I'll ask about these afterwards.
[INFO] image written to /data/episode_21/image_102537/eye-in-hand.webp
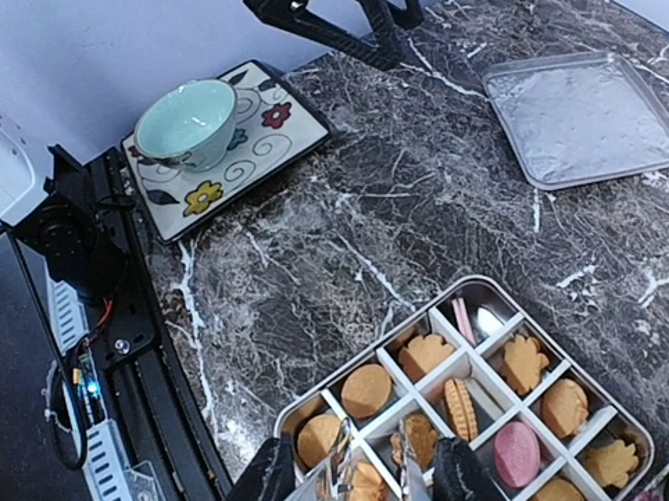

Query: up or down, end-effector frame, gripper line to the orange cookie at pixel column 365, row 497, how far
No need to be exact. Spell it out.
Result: Down eighteen centimetres
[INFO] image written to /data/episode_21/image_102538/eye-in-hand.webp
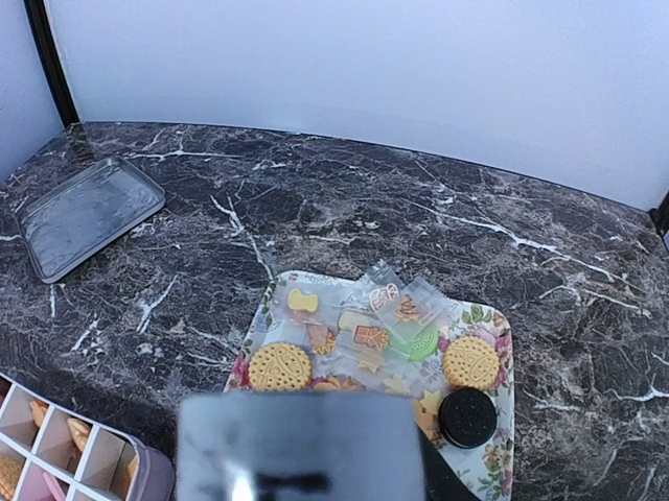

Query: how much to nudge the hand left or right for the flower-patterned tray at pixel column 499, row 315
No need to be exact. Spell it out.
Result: Right fifteen centimetres
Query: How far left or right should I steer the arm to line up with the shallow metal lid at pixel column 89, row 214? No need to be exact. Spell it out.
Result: Left thirty centimetres
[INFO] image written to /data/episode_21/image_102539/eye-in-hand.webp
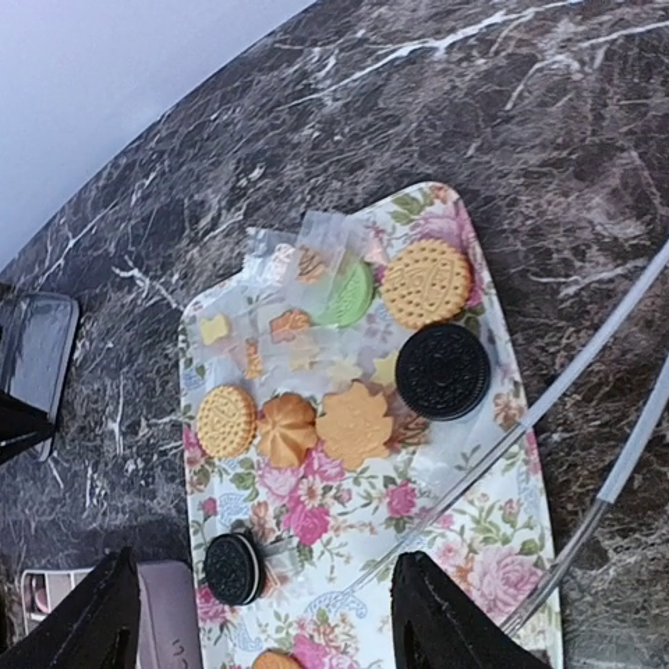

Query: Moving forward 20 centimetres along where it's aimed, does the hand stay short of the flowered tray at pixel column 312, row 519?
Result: No
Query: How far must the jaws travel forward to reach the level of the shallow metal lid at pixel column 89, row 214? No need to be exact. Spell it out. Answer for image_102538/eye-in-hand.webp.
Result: Thirty-one centimetres
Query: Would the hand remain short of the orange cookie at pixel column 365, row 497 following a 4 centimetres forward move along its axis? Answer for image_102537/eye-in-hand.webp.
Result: Yes
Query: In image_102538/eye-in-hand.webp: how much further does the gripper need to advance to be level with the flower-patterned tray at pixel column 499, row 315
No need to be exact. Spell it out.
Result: Seventeen centimetres
